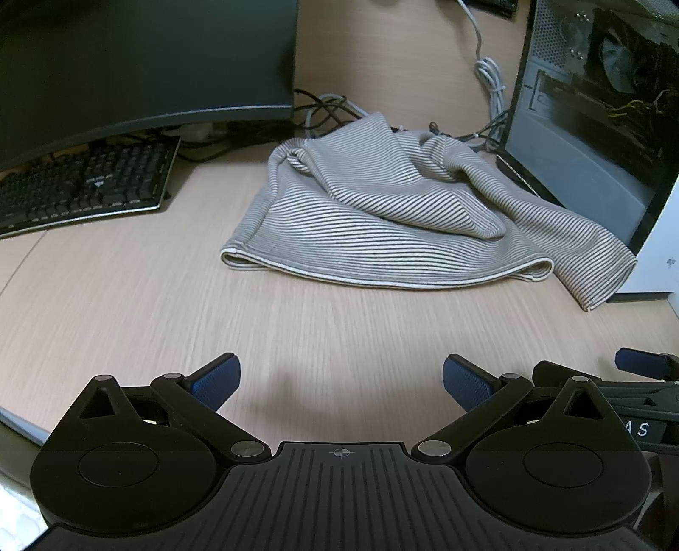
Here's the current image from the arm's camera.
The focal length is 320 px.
Is the separation between the spot at (215, 42) and the camera under 0.5 m?
Yes

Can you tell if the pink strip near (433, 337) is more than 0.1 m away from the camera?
This image doesn't seem to have a pink strip in it.

Point to a wooden desk.
(127, 297)

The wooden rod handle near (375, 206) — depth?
I can't see the wooden rod handle here.

The grey striped garment near (382, 225) — depth?
0.295 m

